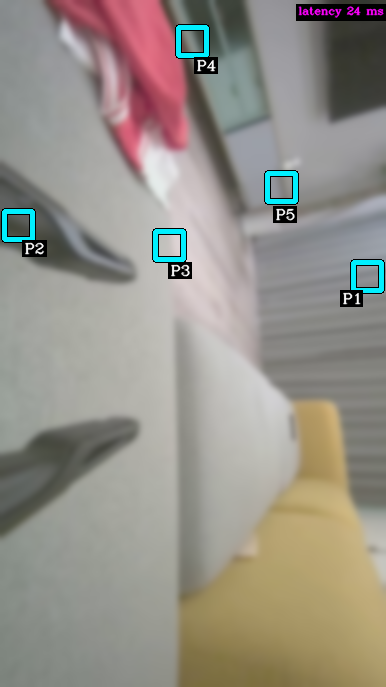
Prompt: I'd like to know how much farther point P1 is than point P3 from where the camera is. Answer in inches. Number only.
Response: 132.0

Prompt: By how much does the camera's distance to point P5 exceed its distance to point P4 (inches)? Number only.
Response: 44.7

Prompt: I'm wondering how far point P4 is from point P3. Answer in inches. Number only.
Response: 79.2

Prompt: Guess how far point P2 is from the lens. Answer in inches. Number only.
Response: 2.6

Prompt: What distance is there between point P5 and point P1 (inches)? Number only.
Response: 62.8

